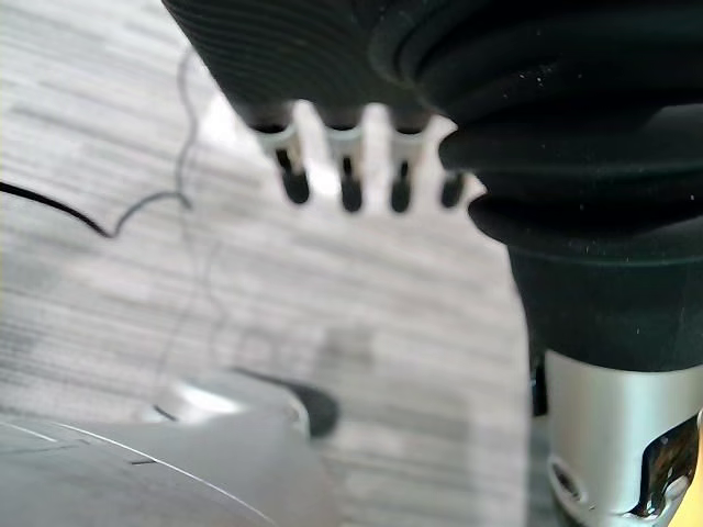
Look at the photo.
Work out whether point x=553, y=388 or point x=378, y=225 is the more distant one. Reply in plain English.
That would be point x=378, y=225.

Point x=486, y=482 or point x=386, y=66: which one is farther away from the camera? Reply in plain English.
Point x=486, y=482 is deeper.

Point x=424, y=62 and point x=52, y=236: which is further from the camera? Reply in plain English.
The farther one is point x=52, y=236.

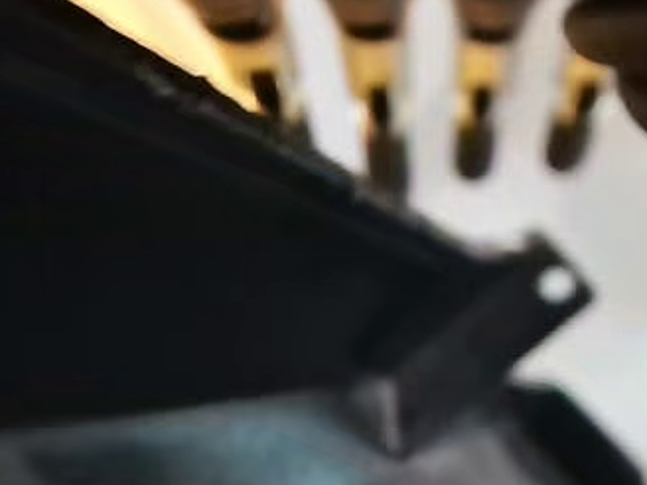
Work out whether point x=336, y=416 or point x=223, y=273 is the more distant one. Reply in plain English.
That would be point x=336, y=416.

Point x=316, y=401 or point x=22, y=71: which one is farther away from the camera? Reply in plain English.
Point x=316, y=401 is deeper.

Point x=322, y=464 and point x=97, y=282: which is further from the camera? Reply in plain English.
The farther one is point x=322, y=464.

